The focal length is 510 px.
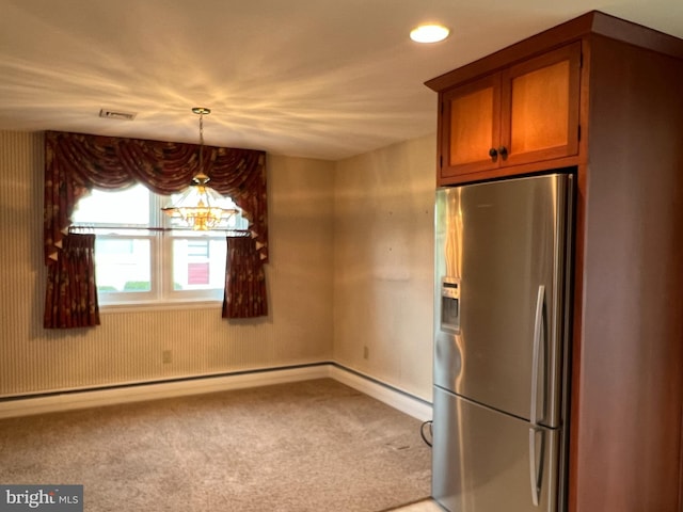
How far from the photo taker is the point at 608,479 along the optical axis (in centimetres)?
212

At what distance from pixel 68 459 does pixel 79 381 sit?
3.82ft

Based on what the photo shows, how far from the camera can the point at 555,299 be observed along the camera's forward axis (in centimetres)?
204

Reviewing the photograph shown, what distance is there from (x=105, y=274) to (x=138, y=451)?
5.61ft

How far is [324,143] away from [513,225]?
2519 mm

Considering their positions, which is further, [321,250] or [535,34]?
[321,250]

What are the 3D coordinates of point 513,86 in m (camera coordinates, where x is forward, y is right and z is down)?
(2.29, 0.78, -0.76)

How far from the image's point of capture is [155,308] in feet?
15.0

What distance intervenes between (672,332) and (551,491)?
35.7 inches

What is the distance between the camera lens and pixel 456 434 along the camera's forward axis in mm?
2535

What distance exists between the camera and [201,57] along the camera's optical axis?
2.43 m

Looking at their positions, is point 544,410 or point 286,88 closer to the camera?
point 544,410

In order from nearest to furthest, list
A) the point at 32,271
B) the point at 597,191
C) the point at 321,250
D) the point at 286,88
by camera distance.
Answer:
the point at 597,191
the point at 286,88
the point at 32,271
the point at 321,250

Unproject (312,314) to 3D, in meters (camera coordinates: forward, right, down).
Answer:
(5.31, -0.31, 0.61)

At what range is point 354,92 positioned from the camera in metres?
2.95

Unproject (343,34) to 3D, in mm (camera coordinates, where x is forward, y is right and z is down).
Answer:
(2156, 7, -942)

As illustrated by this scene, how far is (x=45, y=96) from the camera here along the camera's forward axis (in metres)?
3.07

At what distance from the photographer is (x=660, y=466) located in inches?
89.3

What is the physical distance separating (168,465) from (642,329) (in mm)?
2783

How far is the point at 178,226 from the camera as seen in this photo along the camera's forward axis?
4617 mm

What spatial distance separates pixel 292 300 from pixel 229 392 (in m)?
1.08

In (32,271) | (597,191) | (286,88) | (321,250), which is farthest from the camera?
(321,250)

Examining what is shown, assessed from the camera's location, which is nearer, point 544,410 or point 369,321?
point 544,410
